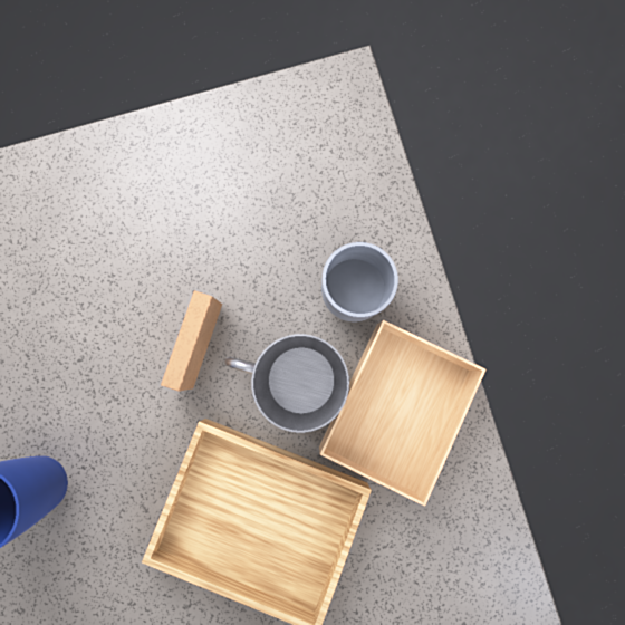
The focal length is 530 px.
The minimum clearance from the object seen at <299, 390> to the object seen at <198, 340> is 33 mm.
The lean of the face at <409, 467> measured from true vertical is 90°.
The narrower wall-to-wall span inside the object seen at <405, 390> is 115 mm.
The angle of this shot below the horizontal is 84°.
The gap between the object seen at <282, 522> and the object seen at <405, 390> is 12 mm.
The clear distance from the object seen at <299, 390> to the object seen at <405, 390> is 6 mm.
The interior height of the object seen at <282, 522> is 30 mm.
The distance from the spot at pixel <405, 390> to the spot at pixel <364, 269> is 145 mm.
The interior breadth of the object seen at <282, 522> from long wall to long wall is 140 mm.
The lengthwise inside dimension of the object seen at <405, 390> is 150 mm.
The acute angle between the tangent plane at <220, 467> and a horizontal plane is 0°.
